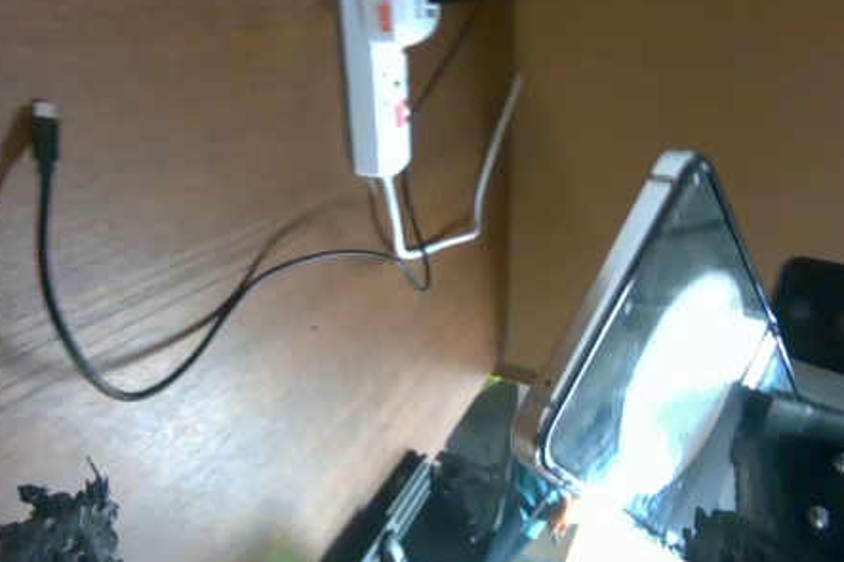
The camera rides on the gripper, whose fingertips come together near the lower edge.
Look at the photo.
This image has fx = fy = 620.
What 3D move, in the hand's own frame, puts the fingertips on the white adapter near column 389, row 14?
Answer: Left by 1.8 cm, up by 7.4 cm, forward by 40.8 cm.
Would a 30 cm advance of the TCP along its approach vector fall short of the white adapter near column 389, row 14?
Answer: Yes.
